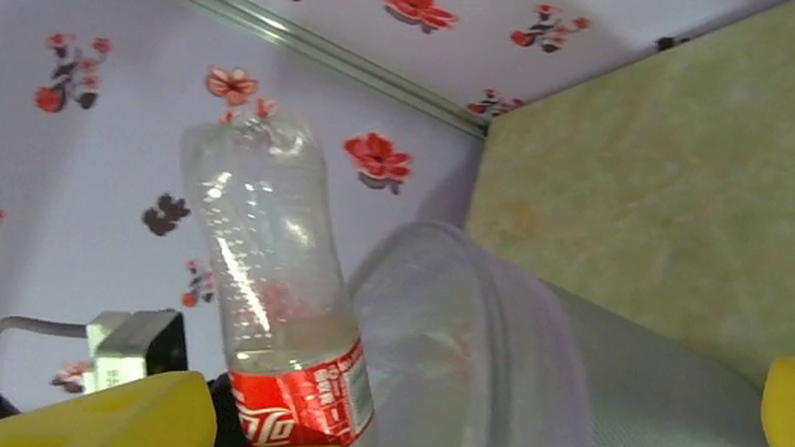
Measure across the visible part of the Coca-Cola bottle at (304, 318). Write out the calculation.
Physical span ≈ 5.9 cm
Edges: (224, 334), (351, 309)
Apparent span = √((351 - 224)² + (334 - 309)²) = 129 px
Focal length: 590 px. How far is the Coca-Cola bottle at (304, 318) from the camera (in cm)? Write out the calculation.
Depth = focal length × physical span / apparent span = 590 × 5.9 / 129 = 27.0 cm
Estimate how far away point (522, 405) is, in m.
0.26
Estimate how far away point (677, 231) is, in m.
0.56
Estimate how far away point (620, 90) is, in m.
0.72
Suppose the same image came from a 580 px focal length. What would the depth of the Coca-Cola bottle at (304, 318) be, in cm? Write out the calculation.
Depth = focal length × physical span / apparent span = 580 × 5.9 / 129 = 26.5 cm
